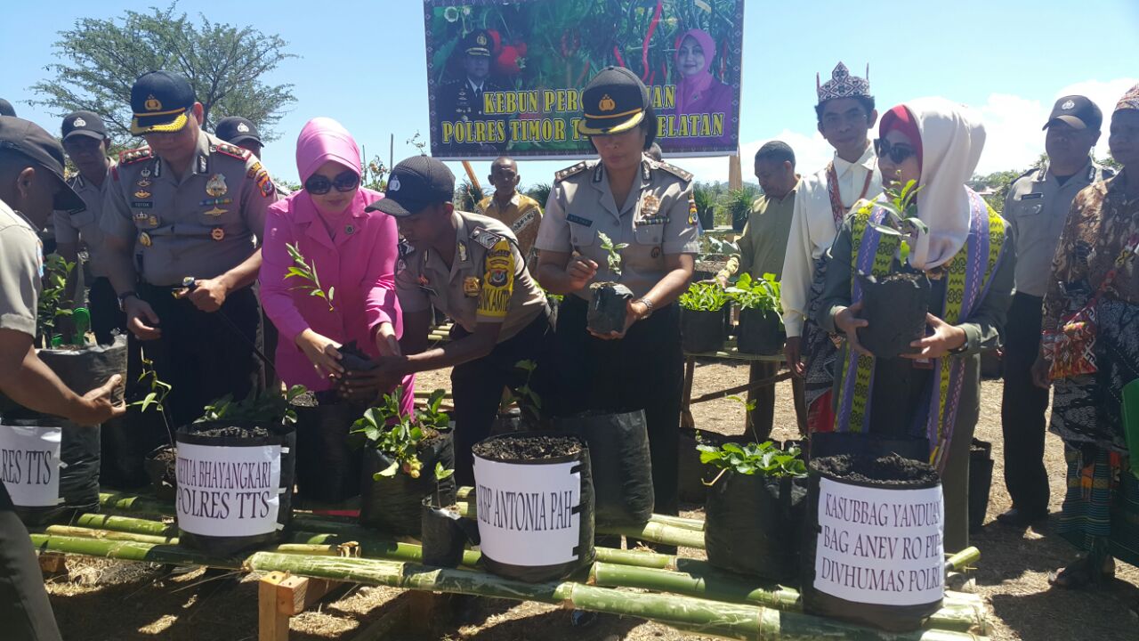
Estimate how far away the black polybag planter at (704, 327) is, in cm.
450.4
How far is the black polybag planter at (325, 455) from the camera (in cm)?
265.2
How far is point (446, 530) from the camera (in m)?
2.227
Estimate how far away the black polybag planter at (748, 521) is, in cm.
203.5
